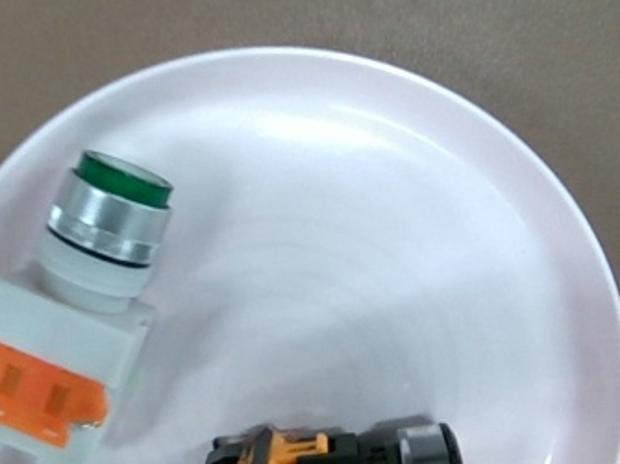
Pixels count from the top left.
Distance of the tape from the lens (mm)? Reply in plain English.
I can't spot any tape.
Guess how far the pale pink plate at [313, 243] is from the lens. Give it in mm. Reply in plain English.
It's 193 mm away.
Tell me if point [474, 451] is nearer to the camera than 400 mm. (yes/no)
yes
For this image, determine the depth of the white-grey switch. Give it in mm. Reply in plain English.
Close to 166 mm.
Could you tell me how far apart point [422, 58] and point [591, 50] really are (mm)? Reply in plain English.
44 mm or so.
